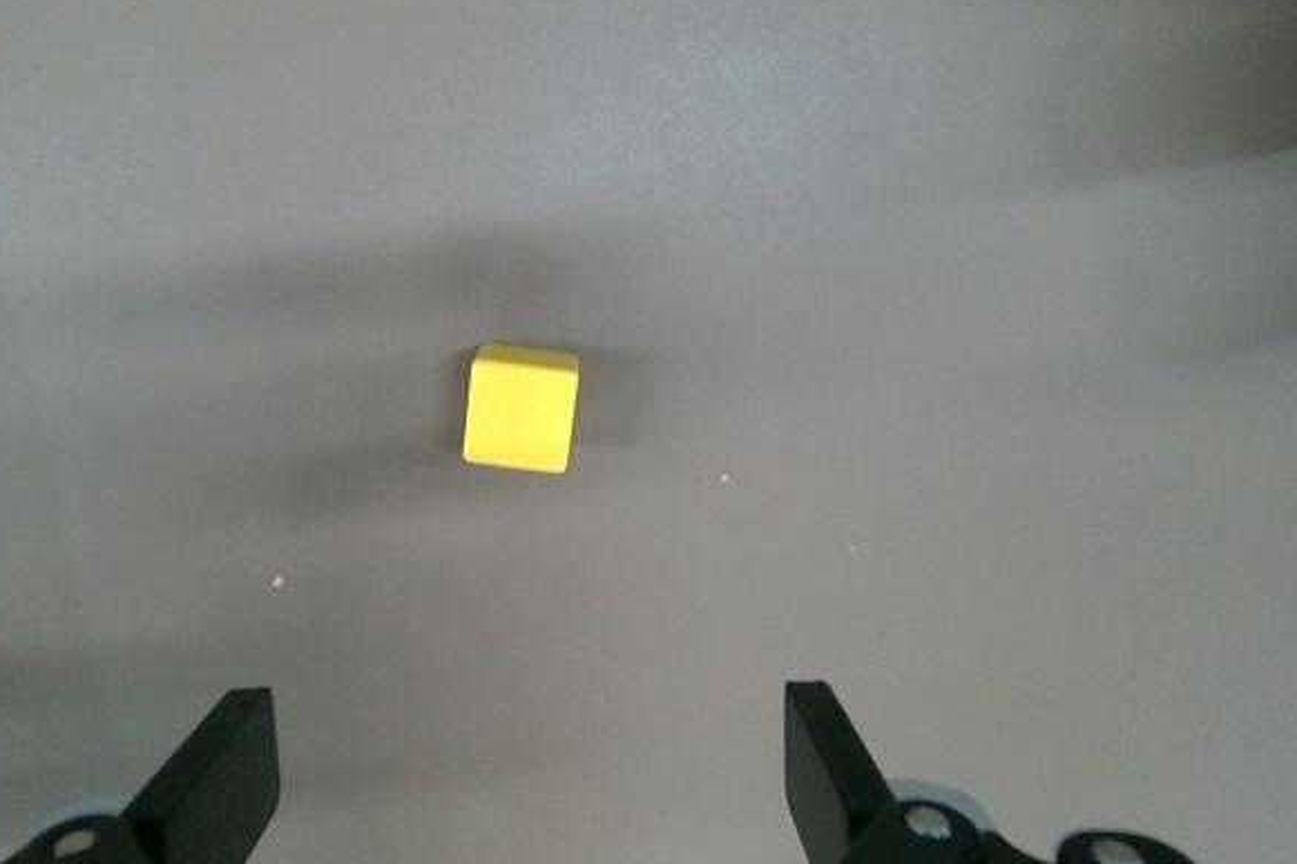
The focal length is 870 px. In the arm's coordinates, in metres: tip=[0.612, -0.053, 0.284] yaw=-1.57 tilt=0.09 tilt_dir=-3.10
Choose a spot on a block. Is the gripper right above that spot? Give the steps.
Block: at (521, 387)
Going straight down, the gripper lands at: (557, 408)
Error right in the picture ~ -0.016 m
Error up in the picture ~ 0.010 m
Picture right, in the arm's axes = (cos(yaw), sin(yaw)) = (cos(-1.57), sin(-1.57)) = (0.001, -1.000)
Picture up, in the arm's axes = (-sin(yaw), cos(yaw)) = (1.000, 0.001)
Move = error right * picture right + error up * picture up = -0.016 * (0.001, -1.000) + 0.010 * (1.000, 0.001) = (0.010, 0.016) m
Target = tip + move = (0.612, -0.053) + (0.010, 0.016) = (0.622, -0.037) m
Length of the move = sqrt(0.010**2 + 0.016**2) = 0.019 m
Lined up (within 0.02 m)? 0.019 < 0.02, so yes
